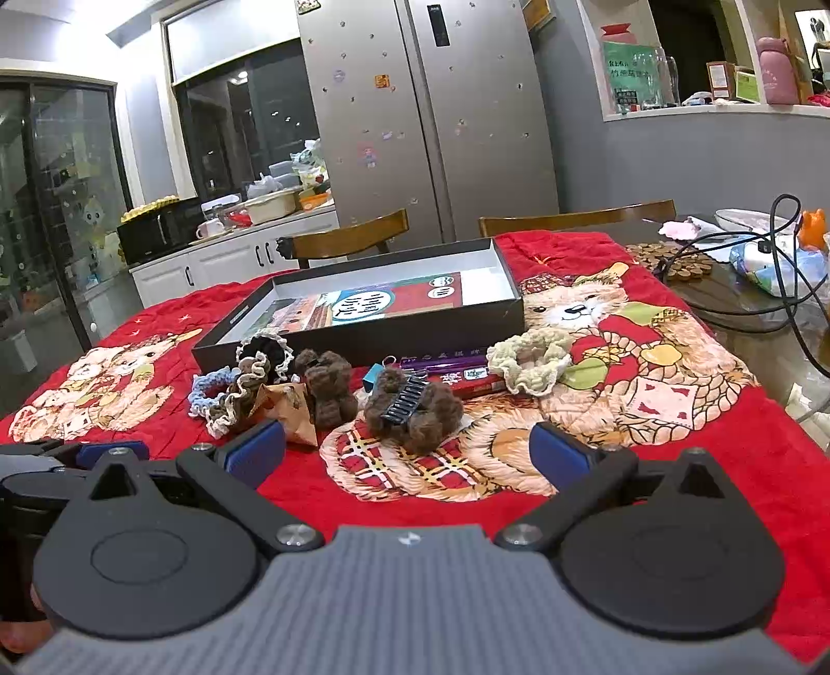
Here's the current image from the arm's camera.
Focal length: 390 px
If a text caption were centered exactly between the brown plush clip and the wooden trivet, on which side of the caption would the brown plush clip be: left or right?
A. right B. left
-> B. left
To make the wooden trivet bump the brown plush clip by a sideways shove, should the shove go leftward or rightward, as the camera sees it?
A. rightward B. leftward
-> B. leftward
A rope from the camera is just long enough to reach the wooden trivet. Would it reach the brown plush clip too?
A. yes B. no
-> A. yes
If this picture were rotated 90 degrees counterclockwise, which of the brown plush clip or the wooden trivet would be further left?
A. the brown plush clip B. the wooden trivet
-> B. the wooden trivet
